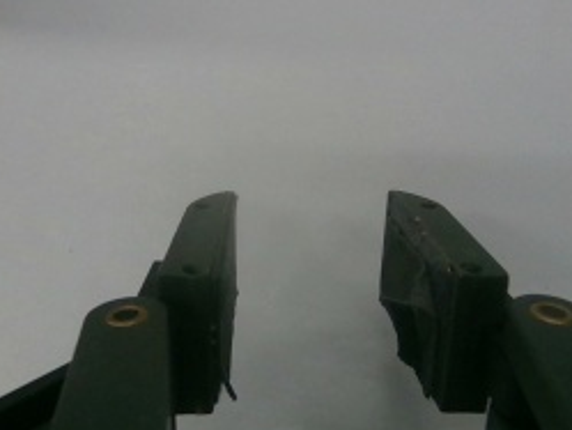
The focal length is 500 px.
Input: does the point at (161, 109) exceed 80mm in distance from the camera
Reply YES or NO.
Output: YES
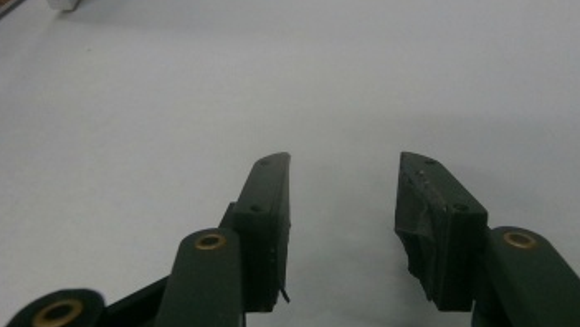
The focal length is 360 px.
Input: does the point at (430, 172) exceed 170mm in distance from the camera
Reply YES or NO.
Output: NO
